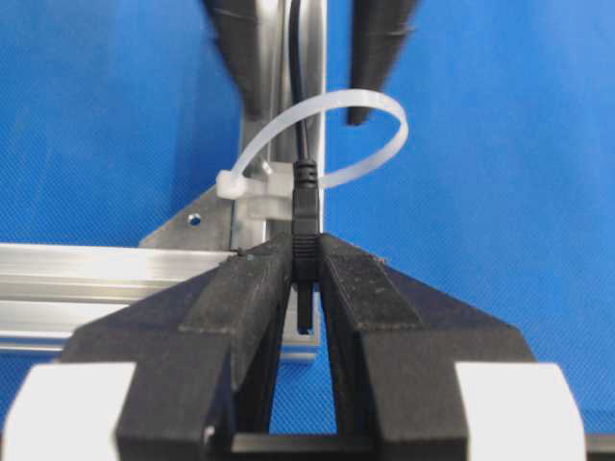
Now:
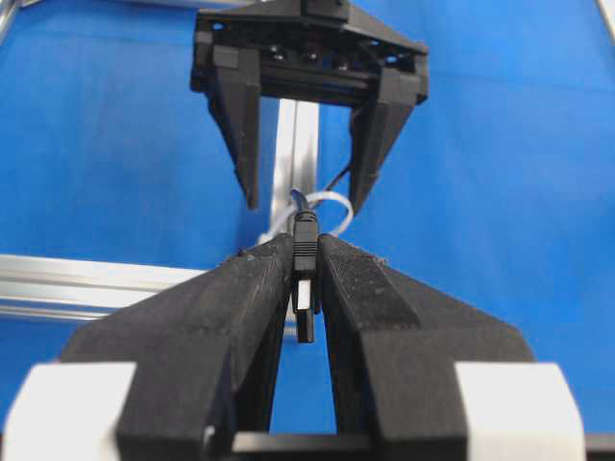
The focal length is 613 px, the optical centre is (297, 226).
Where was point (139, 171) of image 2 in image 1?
[15, 48]
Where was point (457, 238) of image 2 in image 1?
[582, 146]
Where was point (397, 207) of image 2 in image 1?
[473, 93]
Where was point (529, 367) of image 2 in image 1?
on the gripper
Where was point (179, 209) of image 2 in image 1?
[84, 116]
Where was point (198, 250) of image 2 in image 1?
[118, 191]
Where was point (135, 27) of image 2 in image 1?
out of view
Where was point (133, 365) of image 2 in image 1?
on the gripper
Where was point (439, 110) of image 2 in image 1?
out of view
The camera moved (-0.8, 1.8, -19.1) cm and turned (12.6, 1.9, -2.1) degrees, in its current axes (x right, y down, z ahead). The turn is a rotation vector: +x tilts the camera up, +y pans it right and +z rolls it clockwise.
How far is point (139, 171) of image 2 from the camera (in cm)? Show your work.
In image 1: (15, 48)
Lens distortion: small
Corrected for the turn = (15, 48) rotated by (-12.6, -1.9, 2.1) degrees = (6, 176)
Shift in x = 6 - 139 = -133 px
Pixels from centre = 6 - 297 = -291 px
Depth = (focal length × move right - pixels from centre × move ahead) / shift = (613 × (-0.8) - (-291) × (-19.1)) / (-133) = (-490.4 - 5558.1) / (-133) = -6048.5 / (-133) = 45.5 cm
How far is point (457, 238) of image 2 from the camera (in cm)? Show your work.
In image 1: (582, 146)
Lens distortion: small
Corrected for the turn = (582, 146) rotated by (-12.6, -1.9, 2.1) degrees = (557, 292)
Shift in x = 557 - 457 = 100 px
Pixels from centre = 557 - 297 = 260 px
Depth = (focal length × move right - pixels from centre × move ahead) / shift = (613 × (-0.8) - 260 × (-19.1)) / 100 = (-490.4 - (-4966)) / 100 = 4475.6 / 100 = 44.8 cm
